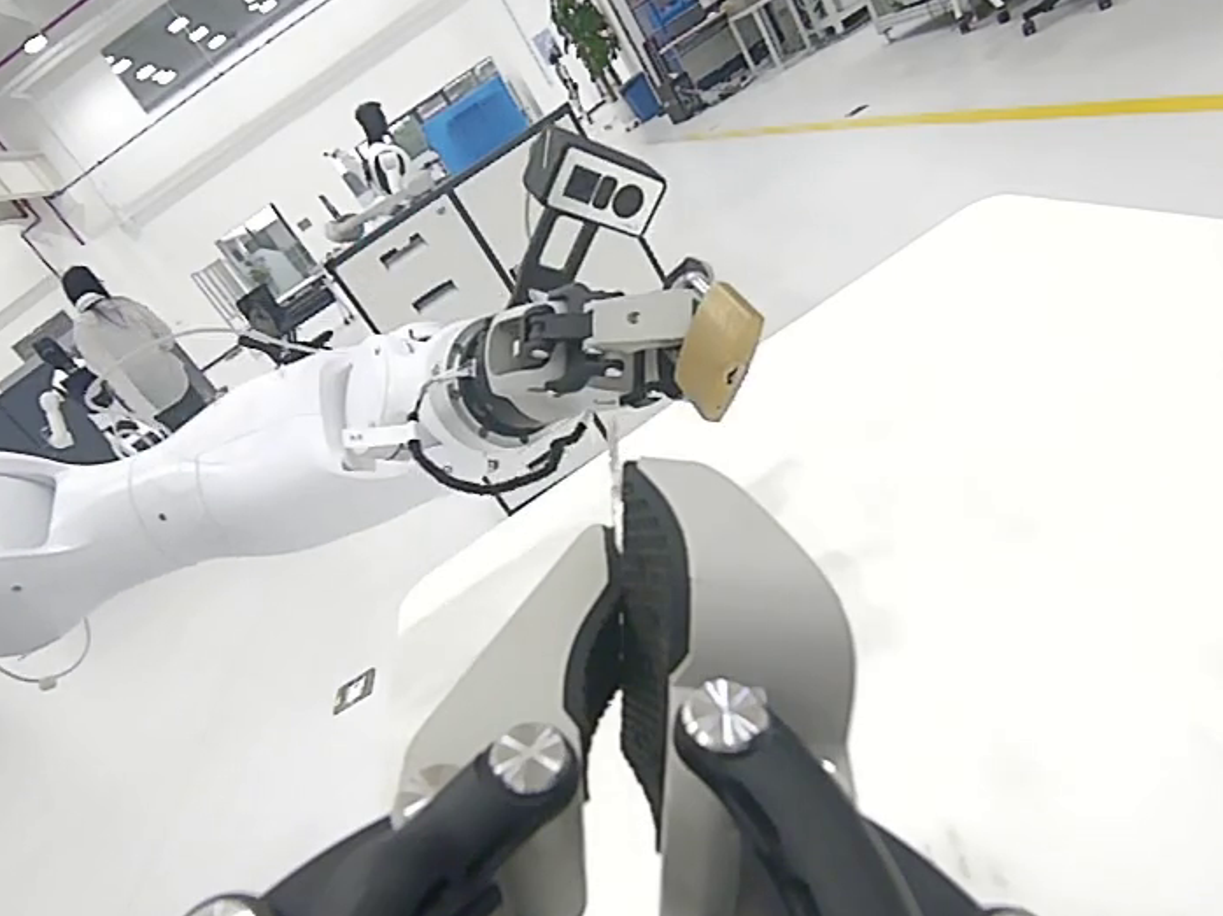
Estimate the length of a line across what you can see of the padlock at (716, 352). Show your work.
Real size ≈ 4.9 cm
Edge pixels: (694, 407), (740, 295)
Size in the image = sqrt((740 - 694)^2 + (407 - 295)^2) = 121 px
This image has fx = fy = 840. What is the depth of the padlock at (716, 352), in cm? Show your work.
Depth = focal length * real size / size in the image = 840 * 4.9 / 121 = 34.0 cm
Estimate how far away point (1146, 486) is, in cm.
34.7
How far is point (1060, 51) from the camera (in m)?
3.328
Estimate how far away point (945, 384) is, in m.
0.494
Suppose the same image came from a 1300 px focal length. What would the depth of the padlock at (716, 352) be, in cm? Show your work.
Depth = focal length * real size / size in the image = 1300 * 4.9 / 121 = 52.6 cm
